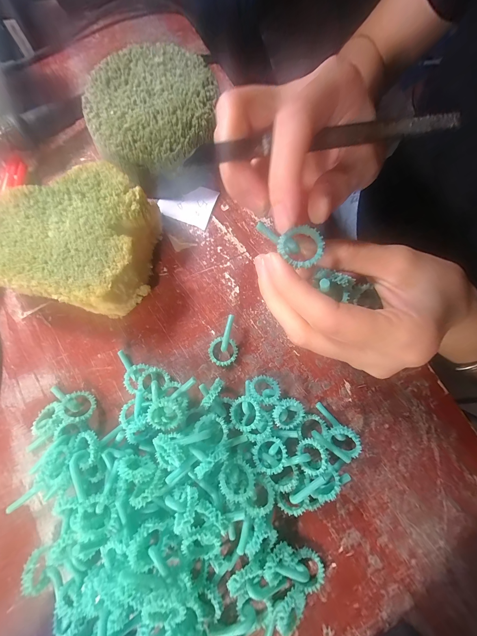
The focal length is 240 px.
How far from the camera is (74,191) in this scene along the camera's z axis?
16.4 centimetres

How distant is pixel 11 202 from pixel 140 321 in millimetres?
111

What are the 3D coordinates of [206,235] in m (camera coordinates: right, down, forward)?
(-0.027, -0.069, 0.204)

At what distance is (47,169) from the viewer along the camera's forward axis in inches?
8.46

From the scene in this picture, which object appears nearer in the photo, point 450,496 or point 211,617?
point 211,617

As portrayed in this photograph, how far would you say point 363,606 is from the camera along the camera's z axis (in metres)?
0.15

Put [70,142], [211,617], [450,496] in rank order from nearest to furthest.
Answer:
1. [211,617]
2. [450,496]
3. [70,142]

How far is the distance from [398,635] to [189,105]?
0.37 meters

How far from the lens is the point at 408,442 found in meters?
0.17

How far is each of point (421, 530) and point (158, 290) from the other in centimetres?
24.5

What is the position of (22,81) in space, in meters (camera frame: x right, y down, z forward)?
(-0.184, -0.201, 0.206)

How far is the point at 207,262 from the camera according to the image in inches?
7.81

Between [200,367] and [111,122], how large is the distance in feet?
0.62

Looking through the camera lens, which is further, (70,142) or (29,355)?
(70,142)

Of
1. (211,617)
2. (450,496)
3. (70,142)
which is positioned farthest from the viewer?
(70,142)

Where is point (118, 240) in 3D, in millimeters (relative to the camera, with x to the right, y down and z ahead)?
(-78, -50, 157)

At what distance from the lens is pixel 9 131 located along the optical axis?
0.19 meters

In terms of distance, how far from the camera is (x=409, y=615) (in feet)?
0.49

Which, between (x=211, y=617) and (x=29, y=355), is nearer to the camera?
(x=211, y=617)

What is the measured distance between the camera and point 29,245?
0.15 meters

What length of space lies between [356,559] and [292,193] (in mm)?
219

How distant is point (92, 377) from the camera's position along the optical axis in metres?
0.18

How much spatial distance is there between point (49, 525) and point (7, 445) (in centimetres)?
6.1
